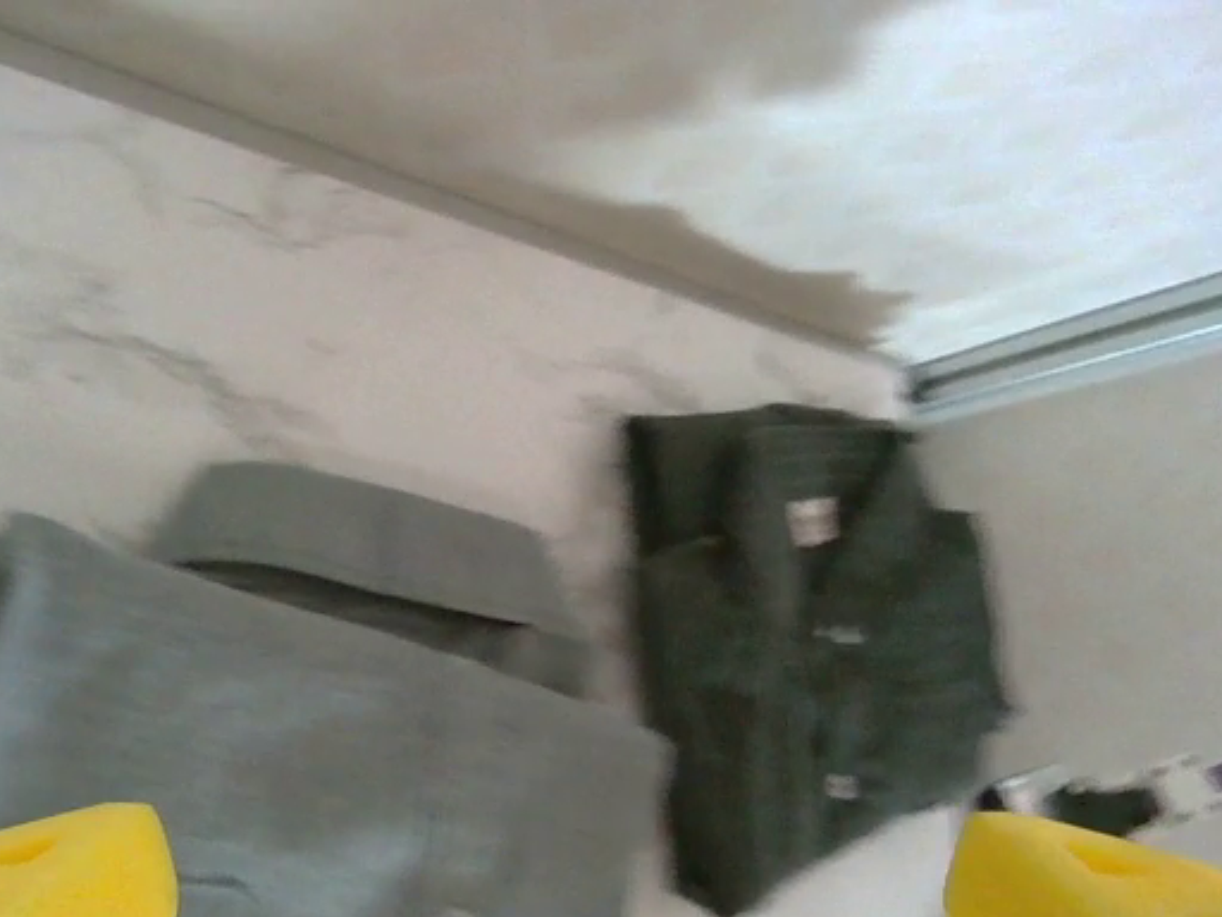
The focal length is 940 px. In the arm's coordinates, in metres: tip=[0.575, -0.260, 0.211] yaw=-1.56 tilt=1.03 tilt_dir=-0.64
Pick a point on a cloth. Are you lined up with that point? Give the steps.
Cloth: at (817, 631)
Going straight down, the gripper lands at: (5, 810)
Offset right in the picture ≈ 0.339 m
Offset up in the picture ≈ 0.084 m
Picture right, in the arm's axes = (cos(yaw), sin(yaw)) = (cos(-1.56), sin(-1.56)) = (0.011, -1.000)
Picture up, in the arm's axes = (-sin(yaw), cos(yaw)) = (1.000, 0.011)
Move = offset right · picture right + offset up · picture up = 0.339 · (0.011, -1.000) + 0.084 · (1.000, 0.011) = (0.088, -0.338) m
New position = tip + move = (0.575, -0.260) + (0.088, -0.338) = (0.663, -0.598) m
Length of the move = √(0.088² + (-0.338)²) = 0.349 m
Lined up (within 0.02 m)? 0.349 ≥ 0.02, so no
